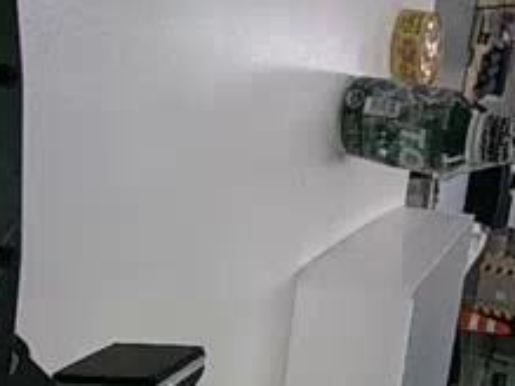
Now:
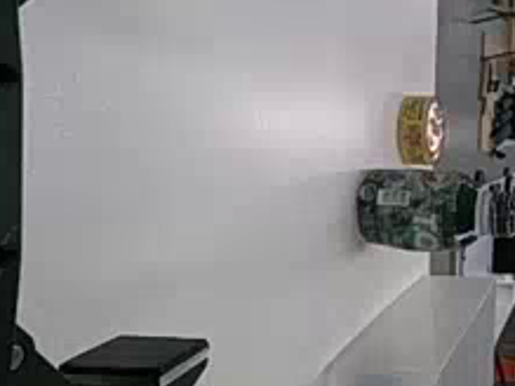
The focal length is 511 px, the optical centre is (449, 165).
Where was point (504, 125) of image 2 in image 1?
[489, 80]
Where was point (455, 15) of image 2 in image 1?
out of view
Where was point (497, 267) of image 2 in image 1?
[470, 210]
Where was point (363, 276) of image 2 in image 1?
[338, 190]
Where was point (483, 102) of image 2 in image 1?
[471, 53]
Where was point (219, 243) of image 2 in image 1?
[185, 114]
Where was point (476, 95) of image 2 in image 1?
[465, 44]
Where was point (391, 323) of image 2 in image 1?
[363, 244]
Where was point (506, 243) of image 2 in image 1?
[480, 192]
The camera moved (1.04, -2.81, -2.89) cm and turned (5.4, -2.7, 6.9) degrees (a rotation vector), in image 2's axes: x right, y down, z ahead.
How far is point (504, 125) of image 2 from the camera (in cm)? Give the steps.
Match in image 1: (489, 80)
Lens distortion: small
With the camera's turn undone = (489, 80) rotated by (-5.4, 2.7, -6.9) degrees = (505, 123)
Disparity in y = 123 − 125 = -2 px, too small to triangulate
Depth by eye ≈ 551.2 cm
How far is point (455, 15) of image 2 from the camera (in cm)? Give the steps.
Match in image 1: out of view, so can't triangulate
Depth by eye ≈ 380.0 cm
